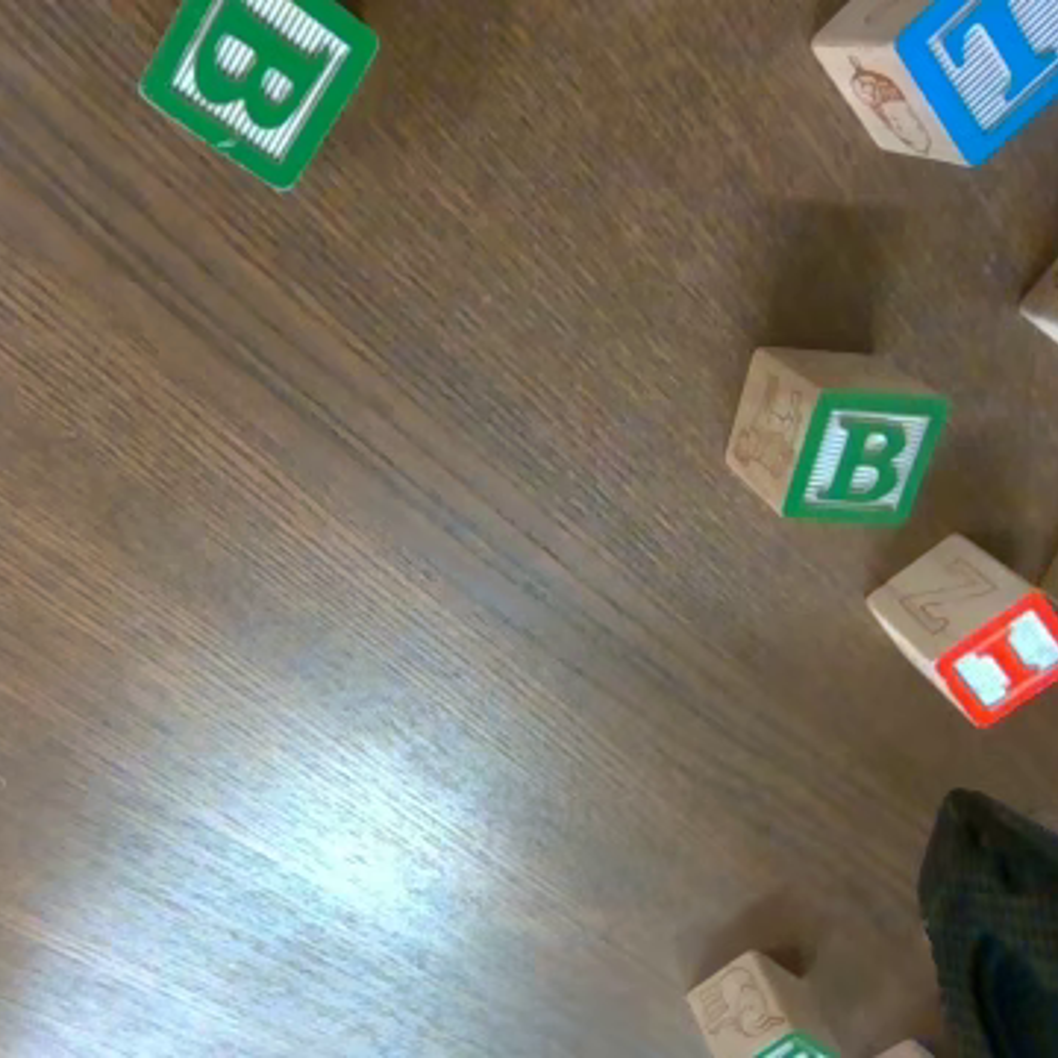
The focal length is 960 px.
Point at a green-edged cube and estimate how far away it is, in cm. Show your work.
Location: (841, 421)
Edges: (738, 411), (927, 464)
Size in pixels = sqrt((927 - 738)^2 + (464 - 411)^2) = 196 px
True size ≈ 4.1 cm
Distance = focal length * true size / size in pixels = 960 * 4.1 / 196 = 20.1 cm
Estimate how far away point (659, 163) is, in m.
0.20
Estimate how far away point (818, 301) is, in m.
0.22
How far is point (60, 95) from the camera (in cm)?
18.3
